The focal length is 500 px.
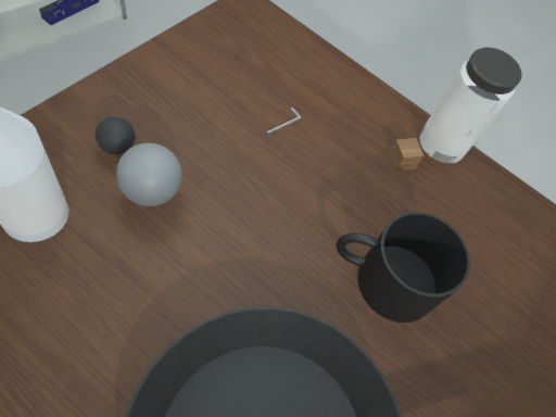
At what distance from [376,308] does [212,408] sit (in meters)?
0.193

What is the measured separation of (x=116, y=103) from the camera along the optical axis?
614 mm

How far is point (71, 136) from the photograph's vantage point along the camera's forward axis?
581mm

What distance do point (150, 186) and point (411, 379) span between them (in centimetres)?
32.7

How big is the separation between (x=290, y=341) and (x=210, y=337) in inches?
3.12

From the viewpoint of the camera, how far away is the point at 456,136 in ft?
1.953

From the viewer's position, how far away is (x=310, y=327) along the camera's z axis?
1.546 ft

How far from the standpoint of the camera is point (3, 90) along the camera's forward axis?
139.3cm

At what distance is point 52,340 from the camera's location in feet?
1.528

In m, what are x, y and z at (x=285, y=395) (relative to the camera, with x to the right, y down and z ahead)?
(0.007, 0.177, 0.466)

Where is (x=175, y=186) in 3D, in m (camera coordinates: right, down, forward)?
(-0.106, -0.023, 0.521)

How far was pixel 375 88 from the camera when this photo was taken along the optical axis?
69.6 centimetres

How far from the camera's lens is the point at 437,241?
527 millimetres

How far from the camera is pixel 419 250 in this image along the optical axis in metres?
0.556

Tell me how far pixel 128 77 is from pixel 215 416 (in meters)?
0.422

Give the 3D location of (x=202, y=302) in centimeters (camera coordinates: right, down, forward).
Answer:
(-7.6, 9.5, 50.4)
